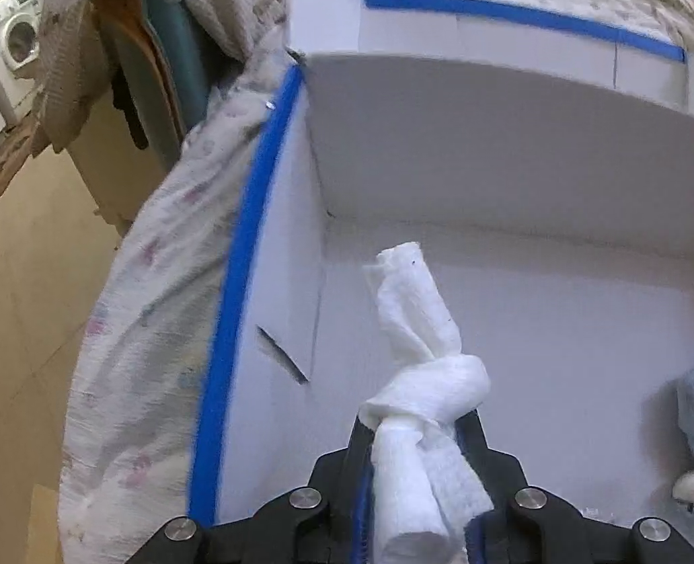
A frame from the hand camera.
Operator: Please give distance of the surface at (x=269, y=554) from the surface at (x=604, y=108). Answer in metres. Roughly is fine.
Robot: 0.20
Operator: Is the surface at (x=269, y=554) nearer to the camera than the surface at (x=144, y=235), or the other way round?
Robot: surface at (x=269, y=554)
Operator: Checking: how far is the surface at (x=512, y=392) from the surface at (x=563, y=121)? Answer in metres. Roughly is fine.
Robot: 0.14
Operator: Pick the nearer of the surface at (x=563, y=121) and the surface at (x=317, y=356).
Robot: surface at (x=563, y=121)
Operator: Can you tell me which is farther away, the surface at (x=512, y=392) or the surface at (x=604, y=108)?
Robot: surface at (x=512, y=392)
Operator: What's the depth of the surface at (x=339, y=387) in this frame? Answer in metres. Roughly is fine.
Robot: 0.22
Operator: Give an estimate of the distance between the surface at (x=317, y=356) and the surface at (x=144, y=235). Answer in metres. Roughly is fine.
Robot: 0.19
